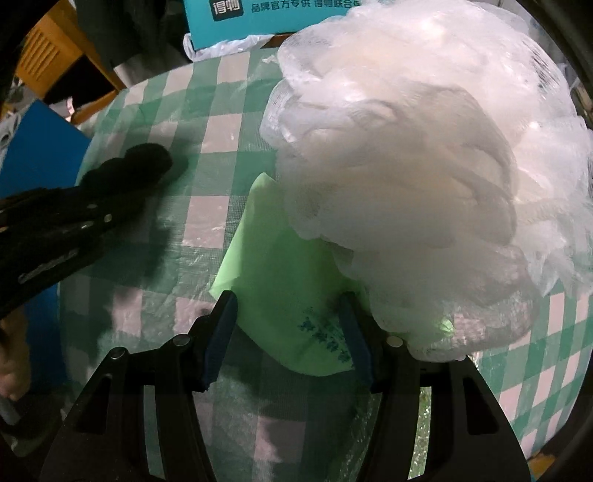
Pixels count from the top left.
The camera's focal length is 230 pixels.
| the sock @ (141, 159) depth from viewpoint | 11.6 centimetres |
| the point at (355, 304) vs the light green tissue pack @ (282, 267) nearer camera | The point at (355, 304) |
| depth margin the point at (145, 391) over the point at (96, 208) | 2.2 centimetres |
